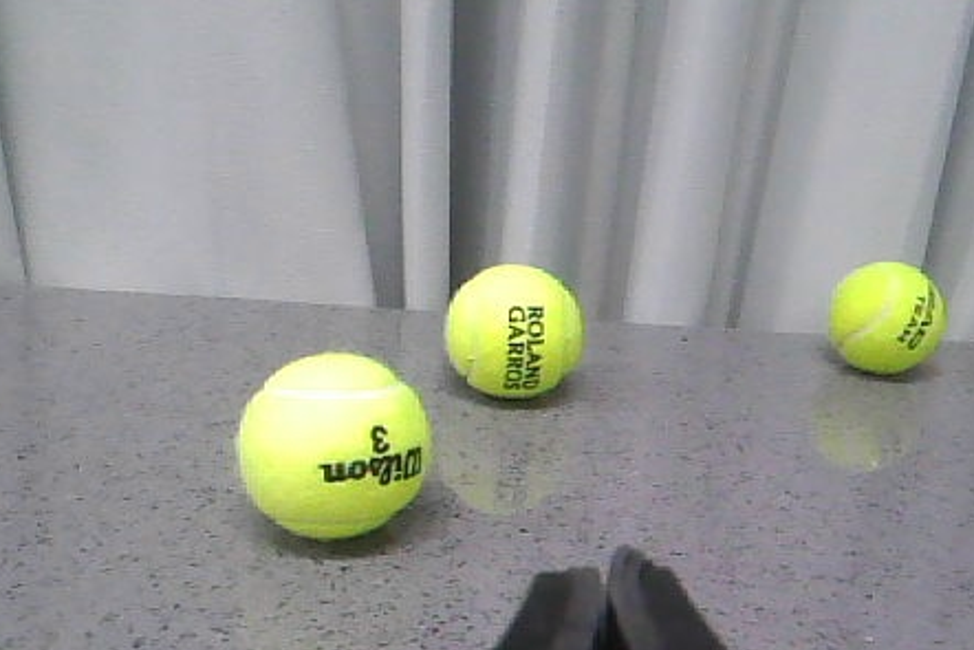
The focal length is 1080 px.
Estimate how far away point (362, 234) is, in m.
0.64
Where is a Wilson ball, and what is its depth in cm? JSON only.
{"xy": [331, 432], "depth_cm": 36.5}
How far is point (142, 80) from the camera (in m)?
0.58
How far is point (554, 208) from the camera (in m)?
0.65
